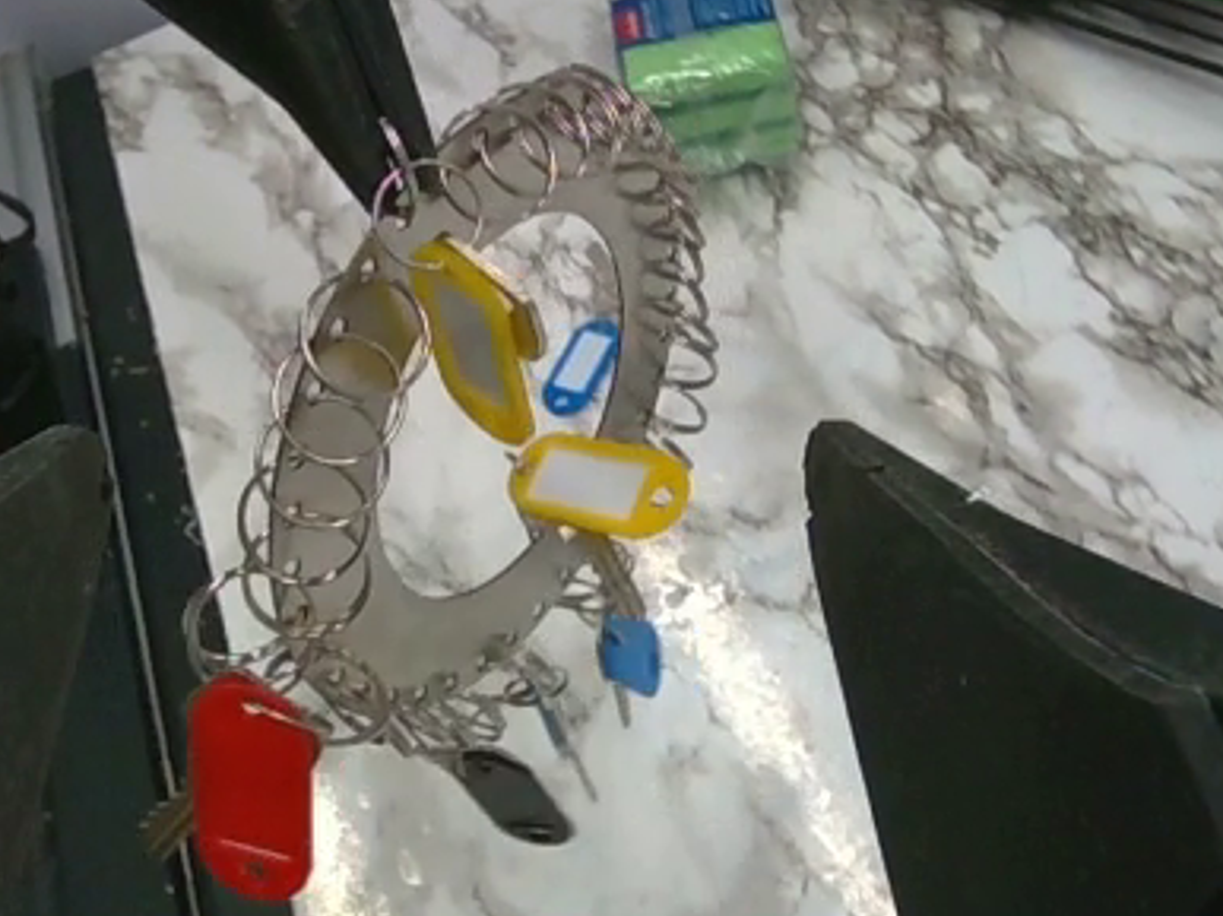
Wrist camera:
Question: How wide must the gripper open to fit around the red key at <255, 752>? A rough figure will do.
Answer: 2 centimetres.

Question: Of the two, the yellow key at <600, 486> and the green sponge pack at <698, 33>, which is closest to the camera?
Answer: The yellow key.

